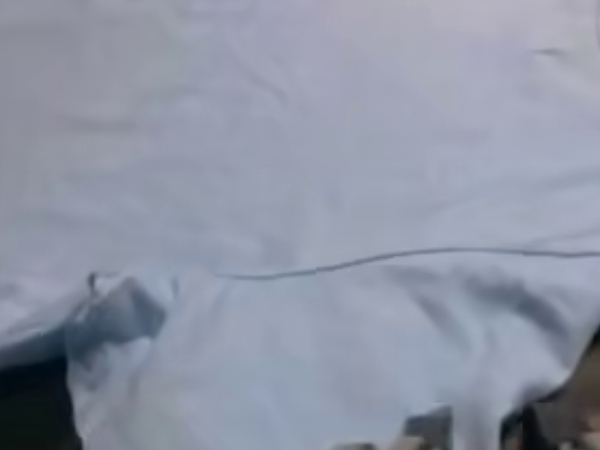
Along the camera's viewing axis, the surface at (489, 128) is 32.4cm out.
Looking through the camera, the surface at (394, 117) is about 34.8cm away.
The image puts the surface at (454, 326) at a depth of 24.0cm.
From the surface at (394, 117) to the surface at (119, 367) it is 17.1cm.
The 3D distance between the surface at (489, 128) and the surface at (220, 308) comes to 14.9cm.
